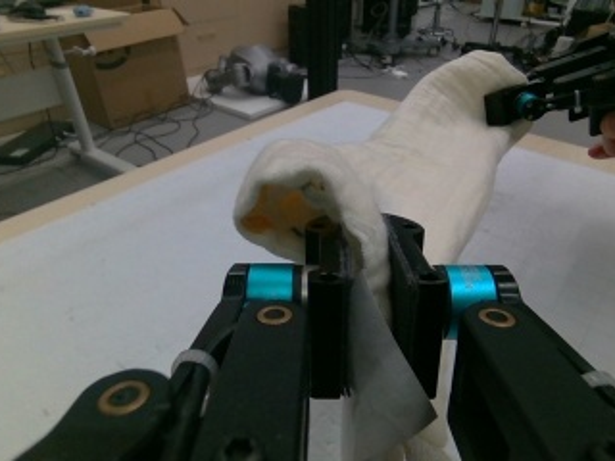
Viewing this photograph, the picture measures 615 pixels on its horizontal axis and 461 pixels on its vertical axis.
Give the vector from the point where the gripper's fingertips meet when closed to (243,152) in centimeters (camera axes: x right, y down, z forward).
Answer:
(-9.0, -10.1, 39.0)

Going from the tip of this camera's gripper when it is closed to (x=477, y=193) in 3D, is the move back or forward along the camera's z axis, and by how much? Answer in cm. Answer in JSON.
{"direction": "forward", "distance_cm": 11.1}

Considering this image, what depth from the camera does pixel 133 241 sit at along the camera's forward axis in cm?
36.3

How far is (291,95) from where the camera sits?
245.5cm

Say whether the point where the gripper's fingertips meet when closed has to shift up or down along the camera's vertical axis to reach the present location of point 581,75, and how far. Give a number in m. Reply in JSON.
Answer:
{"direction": "up", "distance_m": 0.108}

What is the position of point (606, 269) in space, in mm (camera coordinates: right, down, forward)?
(235, 31, 319)

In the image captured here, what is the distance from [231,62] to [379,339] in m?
2.77

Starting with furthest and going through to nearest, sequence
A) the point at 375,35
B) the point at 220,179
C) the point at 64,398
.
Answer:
the point at 375,35
the point at 220,179
the point at 64,398

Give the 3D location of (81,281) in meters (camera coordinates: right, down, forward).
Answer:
(-0.173, 0.039, 0.324)

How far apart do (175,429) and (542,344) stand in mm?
54

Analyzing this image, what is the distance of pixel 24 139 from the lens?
2.08 metres

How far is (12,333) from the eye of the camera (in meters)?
0.28

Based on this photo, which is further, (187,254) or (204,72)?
(204,72)

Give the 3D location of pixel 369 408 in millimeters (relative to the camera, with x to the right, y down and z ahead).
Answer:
(12, 35, 82)

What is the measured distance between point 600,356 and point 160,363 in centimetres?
27.5

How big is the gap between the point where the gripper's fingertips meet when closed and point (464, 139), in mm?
191

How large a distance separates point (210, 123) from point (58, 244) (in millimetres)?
2076

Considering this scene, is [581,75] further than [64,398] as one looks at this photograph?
Yes

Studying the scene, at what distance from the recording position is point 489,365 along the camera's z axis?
5.9 centimetres

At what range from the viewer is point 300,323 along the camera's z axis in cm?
6.9

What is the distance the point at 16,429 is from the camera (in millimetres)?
228

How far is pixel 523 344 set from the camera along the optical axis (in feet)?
0.20

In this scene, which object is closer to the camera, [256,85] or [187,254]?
[187,254]

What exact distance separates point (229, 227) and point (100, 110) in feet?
7.26

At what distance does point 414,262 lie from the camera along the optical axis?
0.287 ft

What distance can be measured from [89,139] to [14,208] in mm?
414

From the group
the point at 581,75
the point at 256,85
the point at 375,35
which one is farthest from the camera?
the point at 375,35
